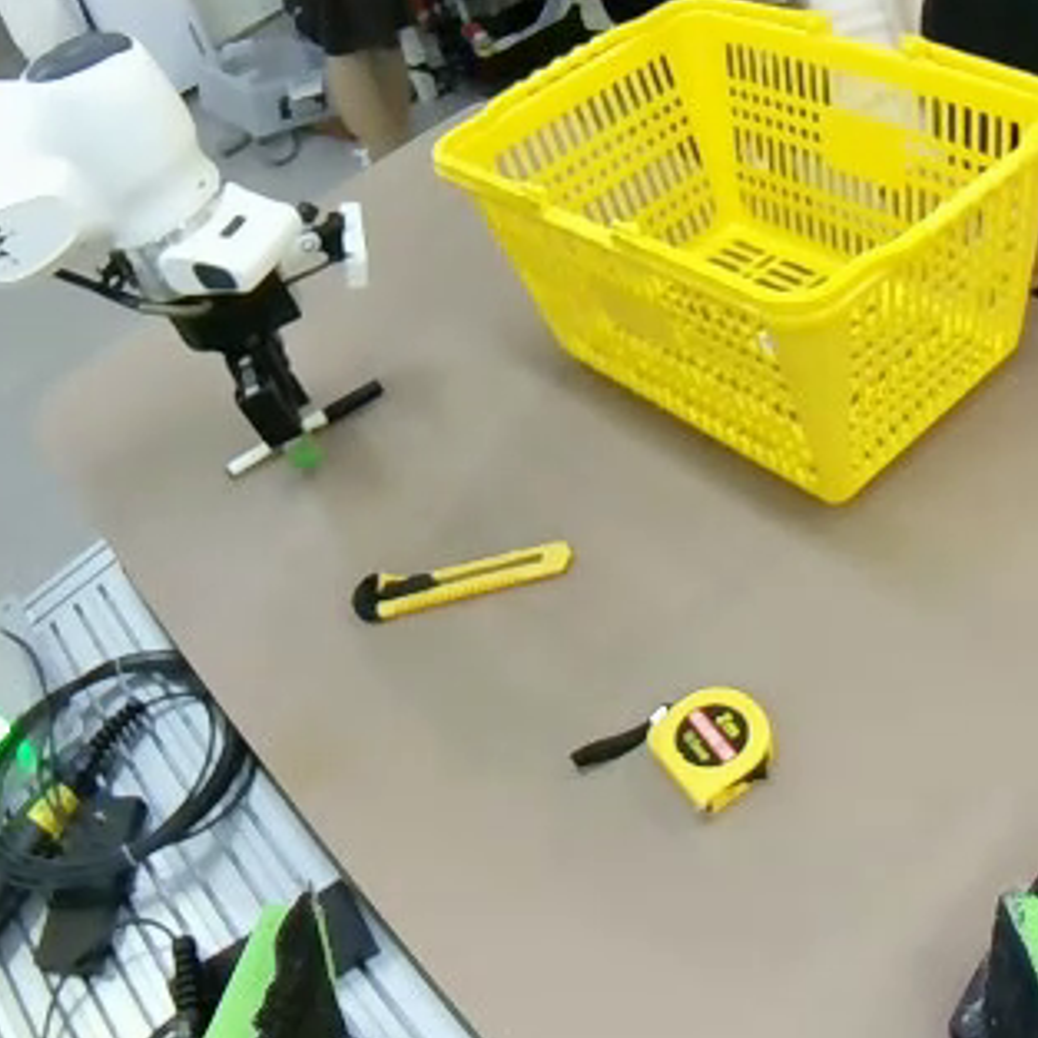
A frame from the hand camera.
To look directly at the tape measure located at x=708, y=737, should a person sharing the camera's viewpoint turn right or left?
right

Pulling the tape measure toward the side edge of the photo it's closest to: left or right?
right

